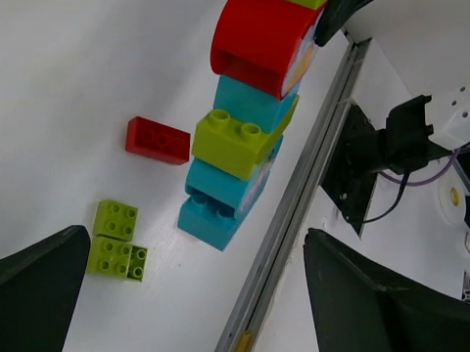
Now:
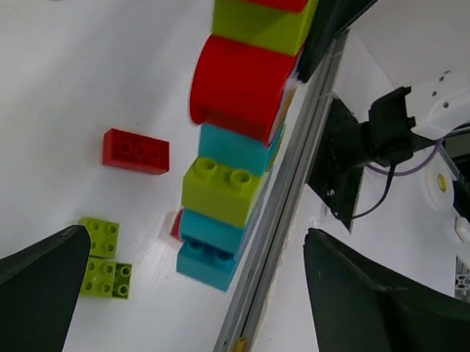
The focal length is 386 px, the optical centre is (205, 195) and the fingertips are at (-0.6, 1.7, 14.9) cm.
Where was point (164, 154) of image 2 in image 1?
[186, 144]
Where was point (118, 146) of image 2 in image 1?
[142, 133]
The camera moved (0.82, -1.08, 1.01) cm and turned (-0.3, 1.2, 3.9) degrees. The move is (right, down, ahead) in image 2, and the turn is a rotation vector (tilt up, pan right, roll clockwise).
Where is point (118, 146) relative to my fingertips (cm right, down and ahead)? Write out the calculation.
Match in image 1: (142, 133)
Lens distortion: small
Without the rotation = (142, 133) rotated by (0.3, -1.2, -3.9) degrees = (129, 135)
Disparity in x = 129 - 118 = 11 px
Pixels from centre = 129 - 205 = -76 px
Depth = (focal length * move right - pixels from centre * move ahead) / disparity = (386 * 0.82 - (-76) * 1.01) / 11 = (316.52 - (-76.76)) / 11 = 393.28 / 11 = 35.8 cm
Right of the camera = (x - centre x) * depth / focal length = (118 - 205) * 35.8 / 386 = -8.1 cm
Down from the camera = (y - centre y) * depth / focal length = (146 - 195) * 35.8 / 386 = -4.5 cm
From the fingertips = (right, down, depth) - fingertips = (-8.1, -4.5, 35.8) - (-0.6, 1.7, 14.9) = (-7.5, -6.2, 20.9) cm
If I closed now, would that point be between the fingertips? no
